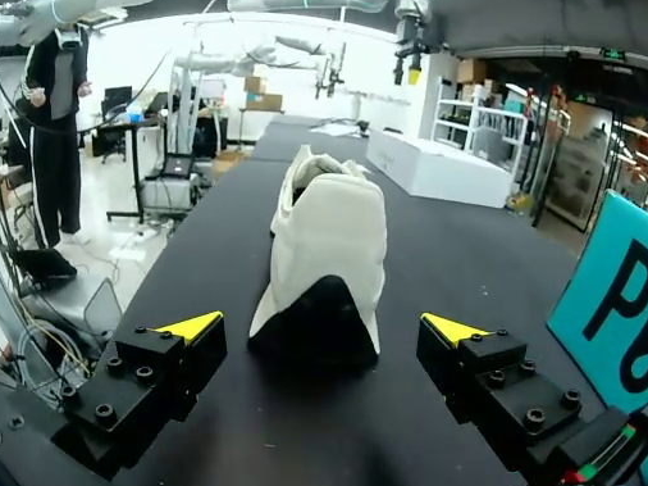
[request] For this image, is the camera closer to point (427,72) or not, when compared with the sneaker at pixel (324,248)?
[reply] No.
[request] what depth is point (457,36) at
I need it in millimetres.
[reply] 3497 millimetres.
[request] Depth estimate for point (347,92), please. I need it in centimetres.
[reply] 375 centimetres.
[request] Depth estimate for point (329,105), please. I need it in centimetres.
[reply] 409 centimetres.
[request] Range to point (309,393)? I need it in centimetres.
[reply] 15 centimetres.
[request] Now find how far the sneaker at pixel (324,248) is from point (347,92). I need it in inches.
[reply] 170 inches.
